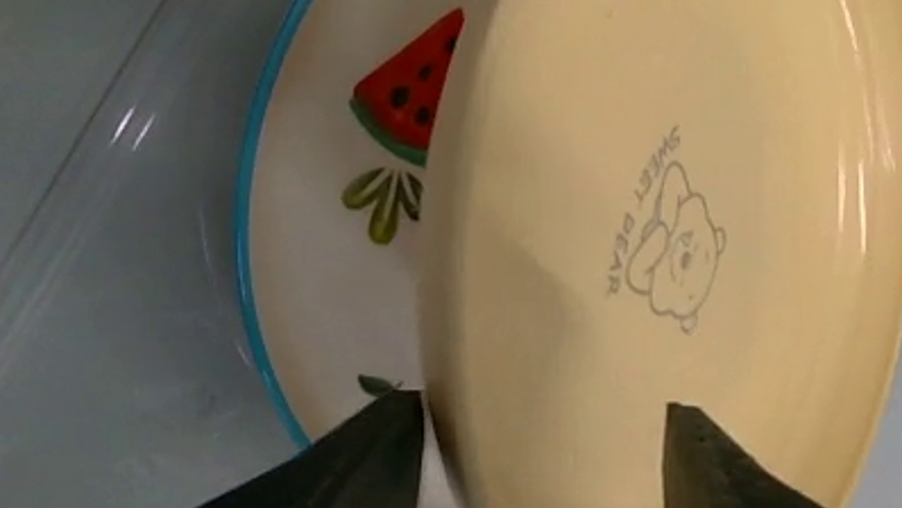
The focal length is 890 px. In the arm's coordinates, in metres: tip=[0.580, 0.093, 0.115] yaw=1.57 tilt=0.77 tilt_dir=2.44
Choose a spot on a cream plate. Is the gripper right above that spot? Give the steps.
Cream plate: at (329, 193)
Going straight down, the gripper lands at: (497, 387)
Error right in the picture ≈ -0.006 m
Error up in the picture ≈ 0.025 m
Picture right, in the arm's axes = (cos(yaw), sin(yaw)) = (cos(1.57), sin(1.57)) = (0.001, 1.000)
Picture up, in the arm's axes = (-sin(yaw), cos(yaw)) = (-1.000, 0.001)
Move = error right × picture right + error up × picture up = -0.006 × (0.001, 1.000) + 0.025 × (-1.000, 0.001) = (-0.025, -0.006) m
New position = tip + move = (0.580, 0.093) + (-0.025, -0.006) = (0.555, 0.087) m
Length of the move = √((-0.025)² + (-0.006)²) = 0.026 m
Lined up (within 0.02 m)? 0.026 ≥ 0.02, so no
